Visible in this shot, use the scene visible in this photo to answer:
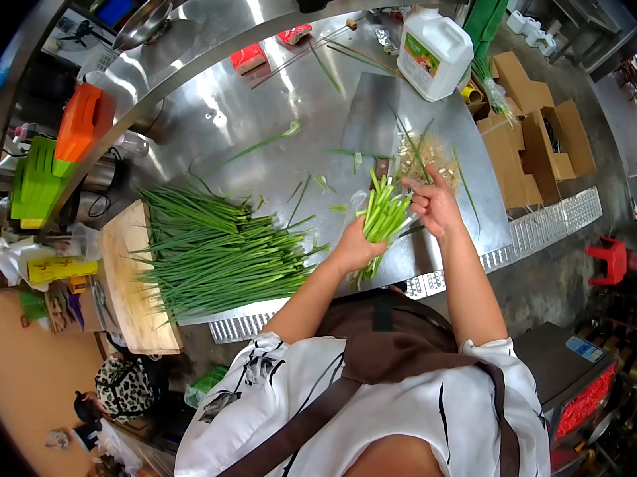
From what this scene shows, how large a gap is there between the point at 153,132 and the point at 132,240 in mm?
389

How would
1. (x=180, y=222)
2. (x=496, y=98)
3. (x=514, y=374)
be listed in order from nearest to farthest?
(x=514, y=374) < (x=180, y=222) < (x=496, y=98)

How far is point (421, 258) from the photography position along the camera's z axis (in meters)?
0.491

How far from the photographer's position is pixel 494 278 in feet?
3.809

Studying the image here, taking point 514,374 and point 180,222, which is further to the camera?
point 180,222

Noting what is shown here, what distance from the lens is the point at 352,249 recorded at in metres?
0.416

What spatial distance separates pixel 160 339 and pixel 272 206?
552 millimetres

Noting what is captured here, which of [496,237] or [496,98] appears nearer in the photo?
[496,237]

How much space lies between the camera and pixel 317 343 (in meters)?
0.276

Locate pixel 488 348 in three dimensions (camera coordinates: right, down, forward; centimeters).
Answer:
(23.7, 15.6, 26.0)

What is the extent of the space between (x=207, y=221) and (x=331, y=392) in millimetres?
504

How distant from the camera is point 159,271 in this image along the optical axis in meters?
0.601

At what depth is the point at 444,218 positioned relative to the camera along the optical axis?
0.347 metres

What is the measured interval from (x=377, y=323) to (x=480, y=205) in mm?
353

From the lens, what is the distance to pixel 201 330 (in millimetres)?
1519

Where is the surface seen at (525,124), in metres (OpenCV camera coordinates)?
(1.097, -0.618, 0.859)

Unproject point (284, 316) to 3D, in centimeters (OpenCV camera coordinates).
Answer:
(-5.6, 12.6, 38.3)

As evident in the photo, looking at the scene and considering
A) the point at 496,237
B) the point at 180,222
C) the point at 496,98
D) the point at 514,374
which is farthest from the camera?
the point at 496,98

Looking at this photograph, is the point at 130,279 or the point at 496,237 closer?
the point at 496,237

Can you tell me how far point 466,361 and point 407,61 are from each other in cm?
56.8

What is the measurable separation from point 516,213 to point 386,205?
4.272ft

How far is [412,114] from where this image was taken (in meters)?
0.485

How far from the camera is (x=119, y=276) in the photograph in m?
0.635
